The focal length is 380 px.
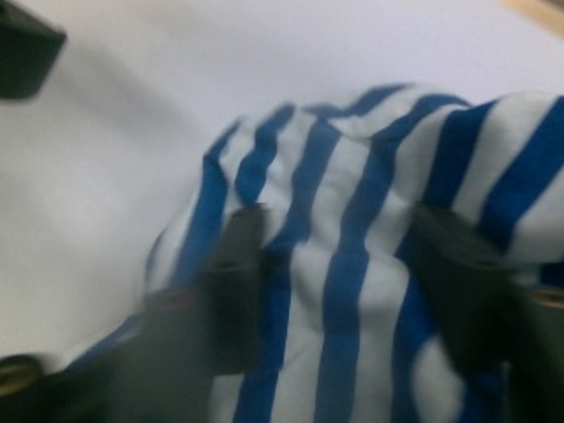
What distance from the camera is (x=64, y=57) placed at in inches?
7.40

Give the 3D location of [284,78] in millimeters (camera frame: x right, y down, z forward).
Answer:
(2, -68, 195)

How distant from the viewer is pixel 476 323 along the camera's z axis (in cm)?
6.7

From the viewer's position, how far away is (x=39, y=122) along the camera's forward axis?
0.16 meters

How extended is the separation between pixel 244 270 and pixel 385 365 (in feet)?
0.12

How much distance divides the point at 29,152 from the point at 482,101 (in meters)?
0.22

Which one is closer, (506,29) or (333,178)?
(333,178)

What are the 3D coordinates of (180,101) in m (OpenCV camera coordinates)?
(-0.046, -0.051, 0.179)

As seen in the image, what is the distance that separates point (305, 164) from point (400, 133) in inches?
1.02

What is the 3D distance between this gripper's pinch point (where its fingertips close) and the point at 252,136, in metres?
0.04

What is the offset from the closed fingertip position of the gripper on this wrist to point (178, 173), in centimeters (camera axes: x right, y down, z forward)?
(-5.7, -2.3, 4.4)

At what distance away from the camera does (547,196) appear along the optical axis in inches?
3.02

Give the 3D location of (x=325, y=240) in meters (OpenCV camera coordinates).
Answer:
(0.011, 0.007, 0.095)

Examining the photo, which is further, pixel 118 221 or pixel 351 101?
pixel 351 101

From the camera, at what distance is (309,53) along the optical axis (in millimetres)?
210

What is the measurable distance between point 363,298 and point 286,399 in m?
0.03

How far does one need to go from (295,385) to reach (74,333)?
0.07 meters

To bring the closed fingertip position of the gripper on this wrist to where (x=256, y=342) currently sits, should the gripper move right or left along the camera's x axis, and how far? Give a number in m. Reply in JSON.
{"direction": "left", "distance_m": 0.021}

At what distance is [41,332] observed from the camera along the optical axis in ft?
0.39

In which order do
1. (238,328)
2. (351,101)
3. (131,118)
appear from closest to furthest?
(238,328)
(131,118)
(351,101)

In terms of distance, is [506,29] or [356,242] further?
[506,29]

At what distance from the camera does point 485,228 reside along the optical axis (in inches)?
3.35

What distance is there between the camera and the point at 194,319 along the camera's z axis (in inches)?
2.42

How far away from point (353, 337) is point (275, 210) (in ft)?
0.12

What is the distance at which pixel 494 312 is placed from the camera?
0.07 m

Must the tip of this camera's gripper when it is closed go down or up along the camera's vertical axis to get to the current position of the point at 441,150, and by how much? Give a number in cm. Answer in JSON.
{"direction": "up", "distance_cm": 2.3}

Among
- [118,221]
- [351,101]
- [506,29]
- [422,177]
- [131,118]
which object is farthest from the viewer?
[506,29]
